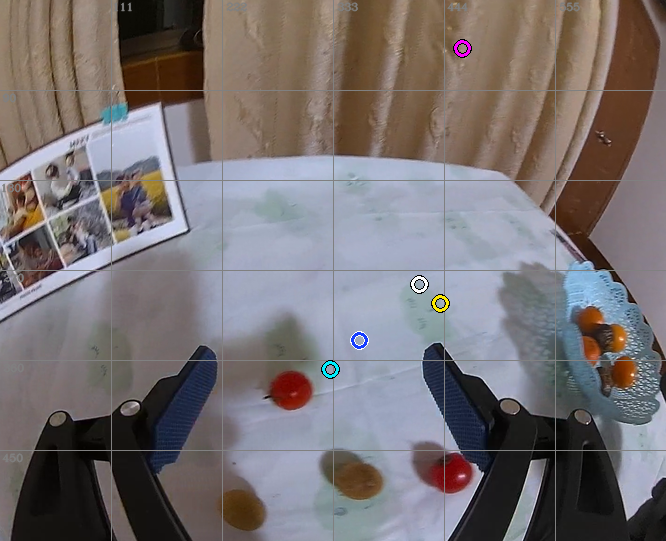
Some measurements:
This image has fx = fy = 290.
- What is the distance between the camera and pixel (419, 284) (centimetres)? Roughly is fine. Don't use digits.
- twenty-seven centimetres
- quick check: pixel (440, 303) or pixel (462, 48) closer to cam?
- pixel (440, 303)
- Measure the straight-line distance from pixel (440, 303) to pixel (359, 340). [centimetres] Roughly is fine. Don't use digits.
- nine centimetres
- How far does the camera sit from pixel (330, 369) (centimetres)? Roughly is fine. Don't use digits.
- twenty centimetres
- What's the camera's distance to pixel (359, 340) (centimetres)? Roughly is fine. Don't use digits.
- twenty-two centimetres
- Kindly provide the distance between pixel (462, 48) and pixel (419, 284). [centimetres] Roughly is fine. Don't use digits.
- fifty-three centimetres
